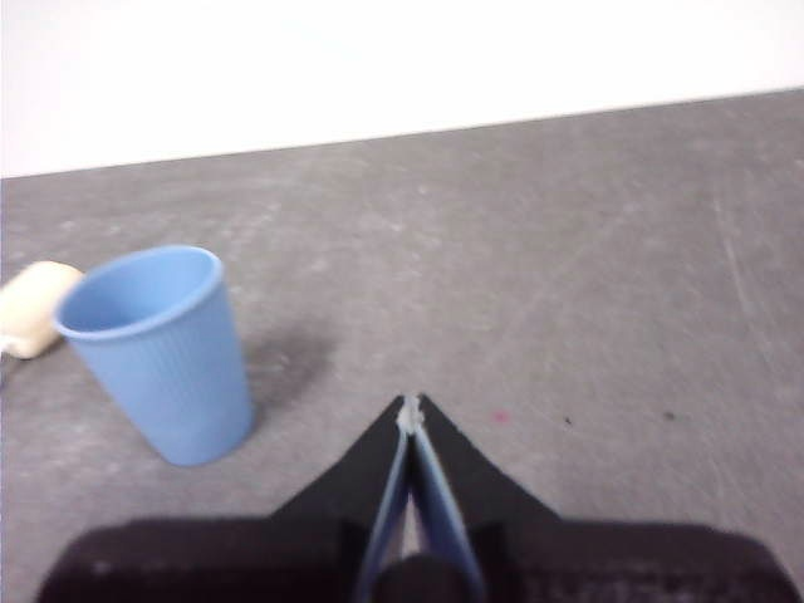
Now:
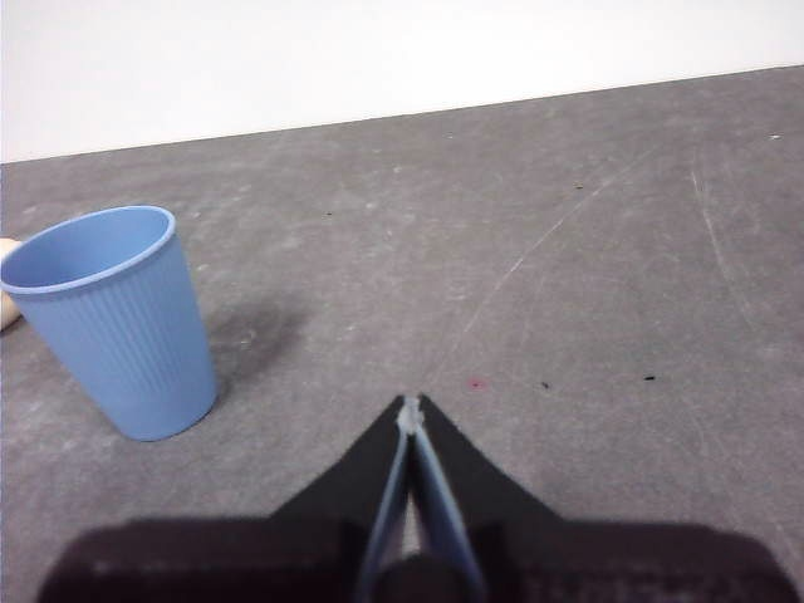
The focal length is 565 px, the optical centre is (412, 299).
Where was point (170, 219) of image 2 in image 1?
[214, 261]
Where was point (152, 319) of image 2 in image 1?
[196, 356]
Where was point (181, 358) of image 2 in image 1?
[221, 390]
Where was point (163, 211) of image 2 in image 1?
[208, 253]
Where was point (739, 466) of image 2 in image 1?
[754, 510]
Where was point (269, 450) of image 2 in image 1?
[303, 478]
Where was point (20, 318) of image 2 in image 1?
[62, 339]
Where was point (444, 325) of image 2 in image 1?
[468, 356]
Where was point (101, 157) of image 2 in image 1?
[134, 171]
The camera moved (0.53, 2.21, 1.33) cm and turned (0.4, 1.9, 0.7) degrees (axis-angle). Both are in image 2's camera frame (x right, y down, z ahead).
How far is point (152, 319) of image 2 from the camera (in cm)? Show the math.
Same point in image 1: (196, 356)
Lens distortion: small
Without the rotation = (196, 356) rotated by (-0.4, -1.9, -0.7) degrees = (175, 364)
Disparity in y = 364 - 319 = 45 px
Pixels from centre = 364 - 299 = 65 px
Depth = (focal length × move down - pixels from centre × move ahead) / disparity = (565 × 2.21 - 65 × 1.33) / 45 = (1248.65 - 86.45) / 45 = 1162.2 / 45 = 25.8 cm
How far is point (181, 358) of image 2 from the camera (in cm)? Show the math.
Same point in image 1: (221, 390)
Lens distortion: small
Without the rotation = (221, 390) rotated by (-0.4, -1.9, -0.7) degrees = (201, 398)
Disparity in y = 398 - 358 = 40 px
Pixels from centre = 398 - 299 = 99 px
Depth = (focal length × move down - pixels from centre × move ahead) / disparity = (565 × 2.21 - 99 × 1.33) / 40 = (1248.65 - 131.67) / 40 = 1116.98 / 40 = 27.9 cm
